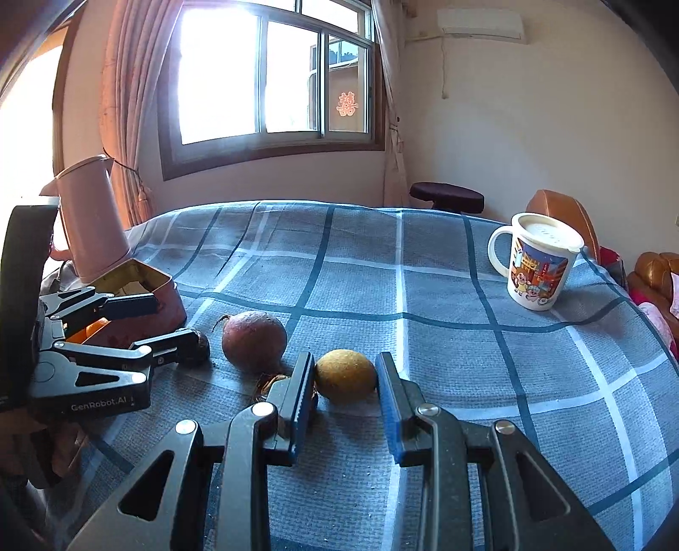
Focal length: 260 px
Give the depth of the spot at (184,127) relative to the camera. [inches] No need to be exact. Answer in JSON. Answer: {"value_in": 36}
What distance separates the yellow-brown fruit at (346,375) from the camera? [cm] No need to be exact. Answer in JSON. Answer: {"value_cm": 11}
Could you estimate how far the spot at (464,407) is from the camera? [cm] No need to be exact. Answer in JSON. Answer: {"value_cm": 16}
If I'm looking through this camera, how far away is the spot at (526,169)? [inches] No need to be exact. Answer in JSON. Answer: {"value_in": 63}
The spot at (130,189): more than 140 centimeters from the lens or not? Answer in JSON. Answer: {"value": false}
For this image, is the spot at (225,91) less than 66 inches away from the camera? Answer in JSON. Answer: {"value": true}
